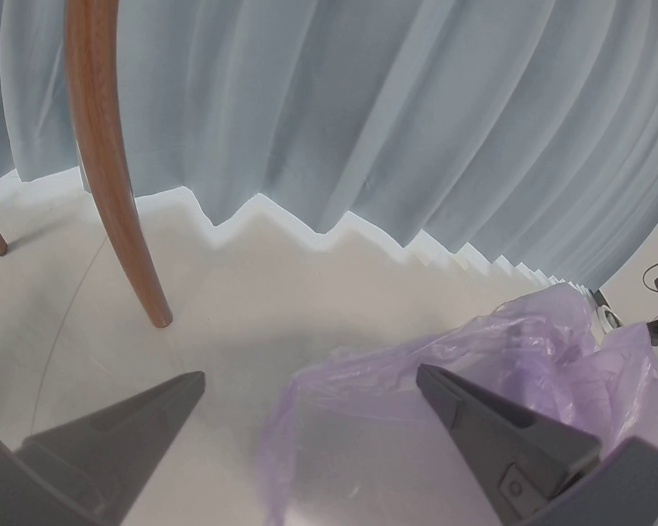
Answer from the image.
The point at <424, 173> has a depth from the camera of 41.6 cm.
The 3D distance between the point at <184, 246> and the point at <329, 265> comes to 25.4 cm.
Of the point at <272, 285> and the point at <380, 448>, the one nearer the lens is the point at <380, 448>.
Along the camera's viewing axis, the point at <222, 324> is 28.5 cm out.
As far as I can tell, the point at <335, 290> is 39.8 cm from the camera.
